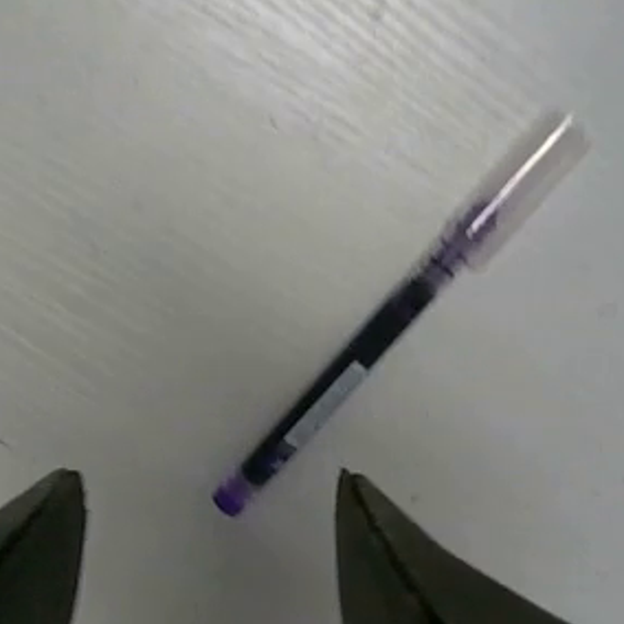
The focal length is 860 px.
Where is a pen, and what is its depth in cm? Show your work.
Pixel: (554, 146)
Opposite edges: (224, 511), (574, 122)
Size in pixels = sqrt((574 - 224)^2 + (511 - 122)^2) = 523 px
True size ≈ 14.3 cm
Distance from the camera = focal length * true size / size in pixels = 860 * 14.3 / 523 = 23.5 cm
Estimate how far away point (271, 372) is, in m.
0.246
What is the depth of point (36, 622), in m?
0.114
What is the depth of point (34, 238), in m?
0.240
